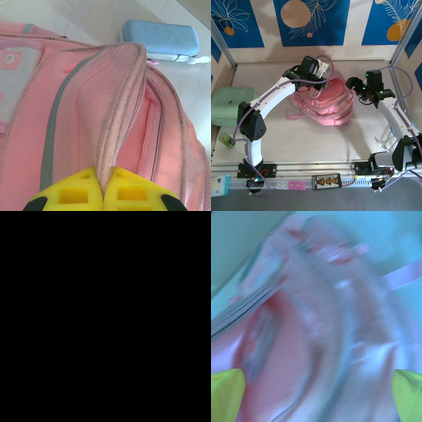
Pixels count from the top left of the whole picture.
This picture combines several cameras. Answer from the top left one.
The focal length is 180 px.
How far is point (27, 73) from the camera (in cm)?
22.5
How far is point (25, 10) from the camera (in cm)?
37.9
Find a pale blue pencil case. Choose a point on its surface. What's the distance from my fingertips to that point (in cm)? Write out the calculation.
Where the fingertips would meet: at (104, 175), depth ≈ 9.3 cm
Pale blue pencil case: at (160, 37), depth ≈ 36.3 cm
Forward = object depth - fingertip depth = 36.3 - 9.3 = 27.0 cm
Right of the fingertips ≈ 11.9 cm
Down from the fingertips ≈ -17.9 cm
Total distance = √(forward² + right² + down²) = √(27.0² + 11.9² + (-17.9)²) = 34.5 cm
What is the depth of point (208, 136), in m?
0.359
